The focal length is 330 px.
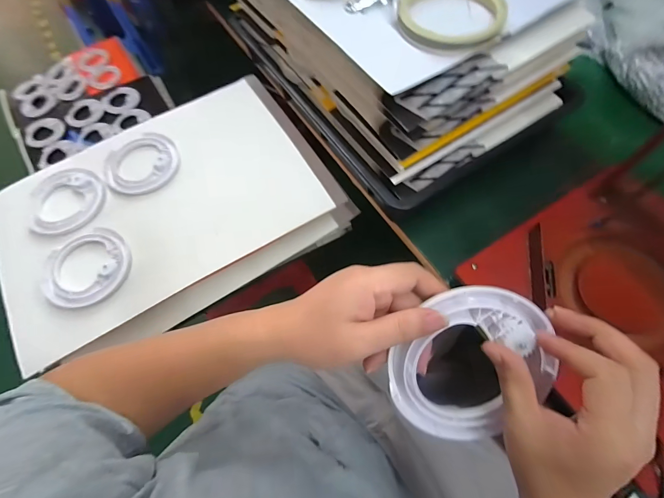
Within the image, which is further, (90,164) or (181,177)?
(181,177)

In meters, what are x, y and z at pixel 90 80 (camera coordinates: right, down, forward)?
(-1.018, -0.708, 1.386)

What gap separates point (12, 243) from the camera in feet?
1.833

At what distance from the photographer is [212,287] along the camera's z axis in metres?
0.580

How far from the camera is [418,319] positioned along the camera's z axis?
0.784 ft

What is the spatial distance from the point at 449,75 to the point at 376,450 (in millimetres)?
491

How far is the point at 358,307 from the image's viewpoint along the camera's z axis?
242 millimetres

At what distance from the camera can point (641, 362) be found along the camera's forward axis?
209 mm

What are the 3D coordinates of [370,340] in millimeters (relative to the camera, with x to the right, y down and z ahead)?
(28, 67, 240)

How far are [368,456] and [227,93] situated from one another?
720 millimetres

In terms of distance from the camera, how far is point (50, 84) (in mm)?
1390

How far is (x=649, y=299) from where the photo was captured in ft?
1.169

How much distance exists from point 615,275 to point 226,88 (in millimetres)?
741

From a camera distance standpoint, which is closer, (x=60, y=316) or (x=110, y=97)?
(x=60, y=316)

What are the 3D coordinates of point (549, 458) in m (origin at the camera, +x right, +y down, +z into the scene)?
(0.144, 0.138, 0.217)

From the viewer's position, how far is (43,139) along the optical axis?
4.012 feet

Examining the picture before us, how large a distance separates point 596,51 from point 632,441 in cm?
75.6

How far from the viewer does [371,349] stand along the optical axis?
9.50 inches

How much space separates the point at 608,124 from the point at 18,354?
1.109 meters

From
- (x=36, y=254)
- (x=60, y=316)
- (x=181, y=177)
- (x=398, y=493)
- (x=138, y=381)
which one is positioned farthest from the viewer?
(x=181, y=177)

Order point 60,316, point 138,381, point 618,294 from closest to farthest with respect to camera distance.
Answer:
point 138,381, point 618,294, point 60,316

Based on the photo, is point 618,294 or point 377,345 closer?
point 377,345

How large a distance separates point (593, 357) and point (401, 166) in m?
0.284
